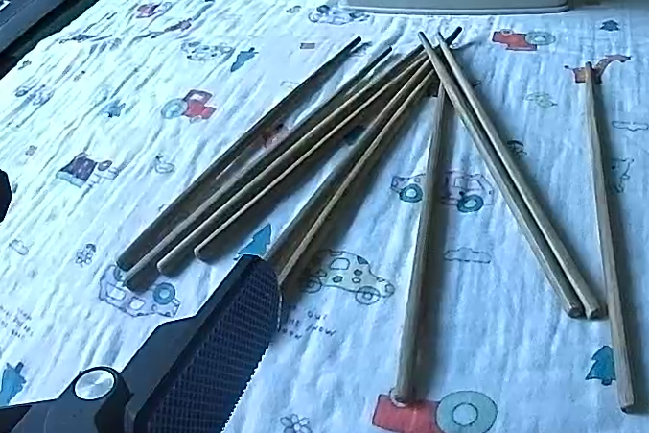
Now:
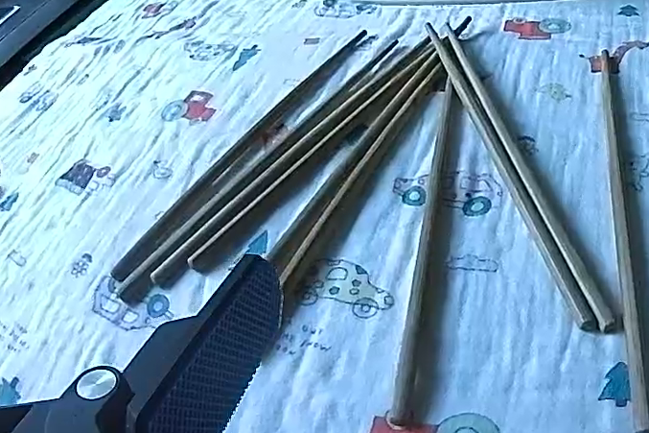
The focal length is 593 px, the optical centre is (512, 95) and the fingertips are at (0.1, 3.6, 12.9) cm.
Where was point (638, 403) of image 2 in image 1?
[623, 382]
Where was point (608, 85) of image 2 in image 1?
[591, 95]
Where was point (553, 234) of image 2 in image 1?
[542, 229]
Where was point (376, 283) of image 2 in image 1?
[377, 273]
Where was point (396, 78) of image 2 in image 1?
[391, 83]
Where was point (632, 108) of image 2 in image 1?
[613, 116]
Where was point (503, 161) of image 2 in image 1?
[494, 163]
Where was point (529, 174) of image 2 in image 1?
[519, 174]
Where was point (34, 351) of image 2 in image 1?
[39, 337]
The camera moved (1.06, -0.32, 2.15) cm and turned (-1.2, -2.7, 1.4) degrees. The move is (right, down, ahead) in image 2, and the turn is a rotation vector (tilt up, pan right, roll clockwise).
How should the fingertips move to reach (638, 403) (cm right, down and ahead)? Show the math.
Match in image 1: (623, 382)
Lens distortion: too large to triangulate
Depth by eye ≈ 18.1 cm
Right of the camera ≈ 4.4 cm
Down from the camera ≈ 10.6 cm
From the fingertips = (right, down, depth) − fingertips = (4.4, 10.6, 18.1) − (0.1, 3.6, 12.9) = (4.3, 7.0, 5.2) cm
If I closed now, would that point be between the fingertips? no
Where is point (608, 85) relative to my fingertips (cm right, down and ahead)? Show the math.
Match in image 1: (591, 95)
Lens distortion: too large to triangulate
Depth by eye ≈ 33.3 cm
Right of the camera = (x − centre x) × depth ÷ focal length = (608 − 512) × 33.3 ÷ 593 = 5.4 cm
Down from the camera = (y − centre y) × depth ÷ focal length = (85 − 95) × 33.3 ÷ 593 = -0.6 cm
From the fingertips = (right, down, depth) − fingertips = (5.4, -0.6, 33.3) − (0.1, 3.6, 12.9) = (5.3, -4.2, 20.4) cm
If I closed now, would that point be between the fingertips? no
